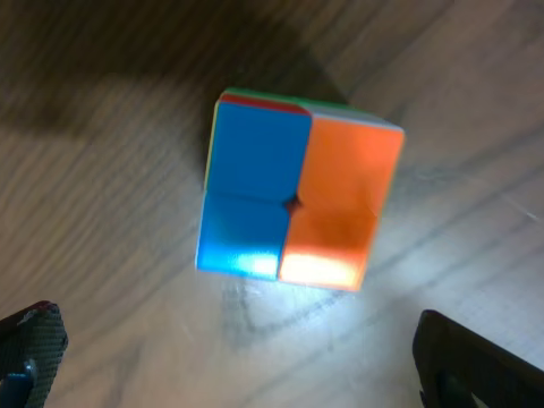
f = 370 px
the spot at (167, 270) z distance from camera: 0.163 meters
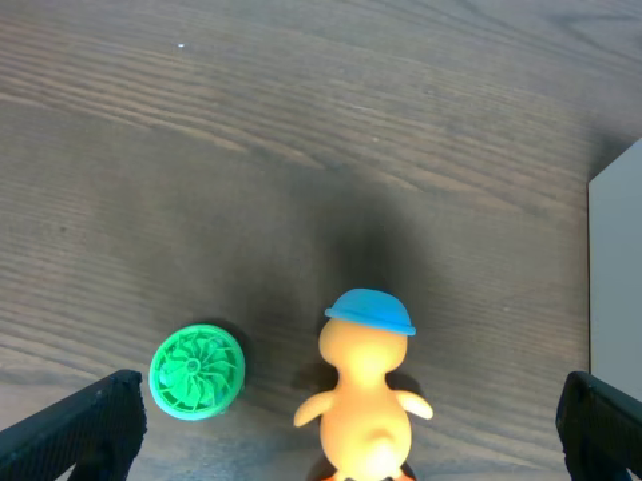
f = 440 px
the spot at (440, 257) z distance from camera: 0.314 meters
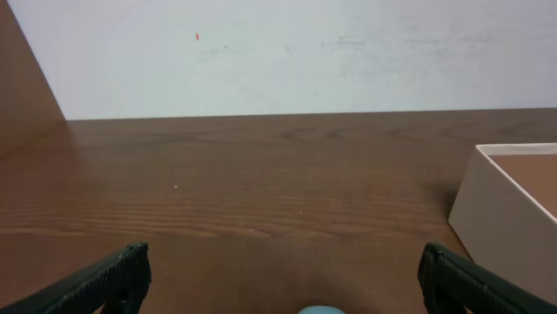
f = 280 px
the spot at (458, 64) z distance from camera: 0.532 meters
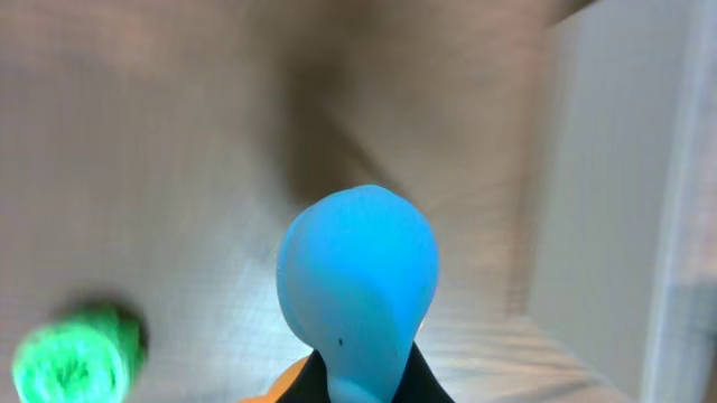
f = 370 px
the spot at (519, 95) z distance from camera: 0.220 meters
